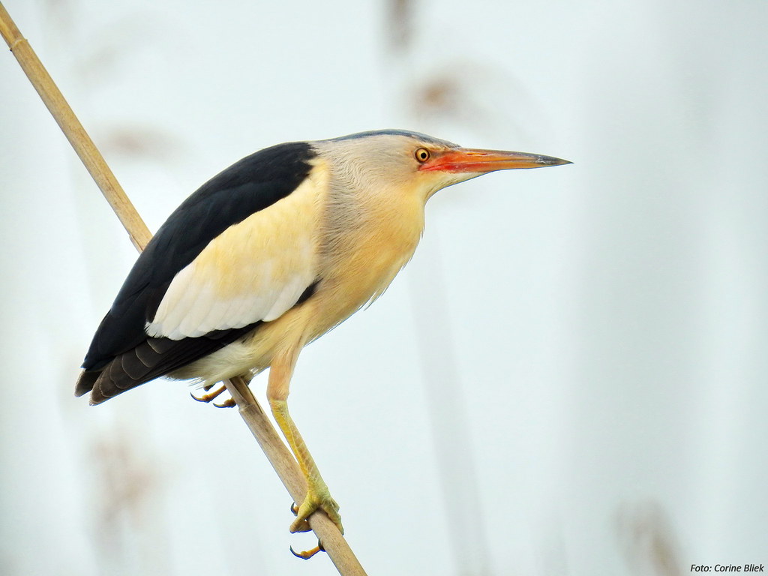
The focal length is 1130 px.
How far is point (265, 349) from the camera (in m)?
0.47
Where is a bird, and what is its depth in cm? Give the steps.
Pixel: (279, 268)
Endpoints: (91, 403), (448, 141)
Size in the image = sqrt((448 - 91)^2 + (403 - 141)^2) = 443 px
True size: about 18.3 cm
Distance = focal length * true size / size in the image = 1130 * 18.3 / 443 = 46.7 cm
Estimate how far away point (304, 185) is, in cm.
47.3
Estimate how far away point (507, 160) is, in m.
0.48
